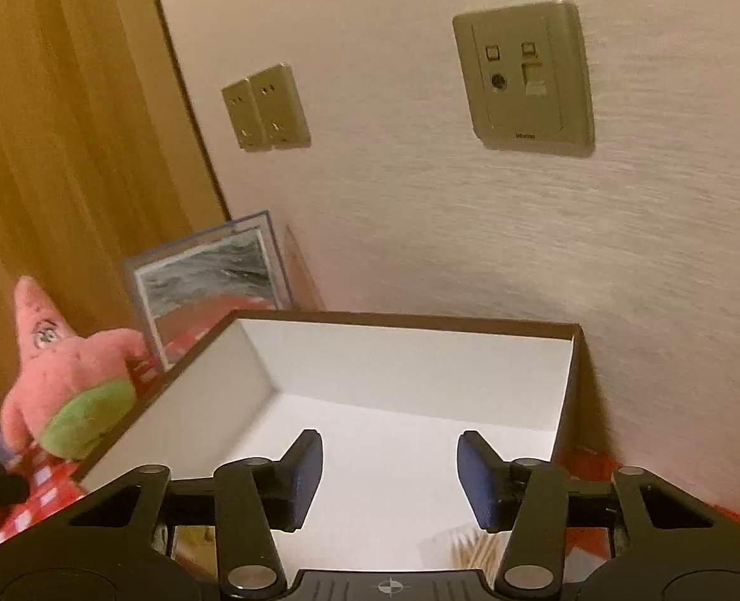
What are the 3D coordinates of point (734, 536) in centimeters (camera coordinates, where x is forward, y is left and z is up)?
(5.6, -6.3, -4.0)

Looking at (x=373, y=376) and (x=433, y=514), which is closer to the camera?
(x=433, y=514)

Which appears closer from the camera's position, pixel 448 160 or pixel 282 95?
pixel 448 160

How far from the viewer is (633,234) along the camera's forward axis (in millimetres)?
242

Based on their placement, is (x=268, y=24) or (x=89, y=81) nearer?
(x=268, y=24)

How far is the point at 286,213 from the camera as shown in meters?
0.578

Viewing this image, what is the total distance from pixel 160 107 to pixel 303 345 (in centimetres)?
44.4

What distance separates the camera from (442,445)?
401 mm

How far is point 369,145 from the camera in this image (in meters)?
0.390

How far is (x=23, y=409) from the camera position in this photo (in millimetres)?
465

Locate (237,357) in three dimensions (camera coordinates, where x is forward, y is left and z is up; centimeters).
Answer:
(48.2, 13.9, -5.9)

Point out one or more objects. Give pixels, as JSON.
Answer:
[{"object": "framed mirror", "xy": [214, 276]}]

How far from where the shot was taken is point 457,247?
370 mm

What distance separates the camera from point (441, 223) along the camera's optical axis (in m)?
0.371

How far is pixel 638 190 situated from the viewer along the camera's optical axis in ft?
0.741

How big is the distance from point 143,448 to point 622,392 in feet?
1.311

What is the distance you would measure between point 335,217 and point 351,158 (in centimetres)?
8.9

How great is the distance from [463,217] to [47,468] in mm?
612
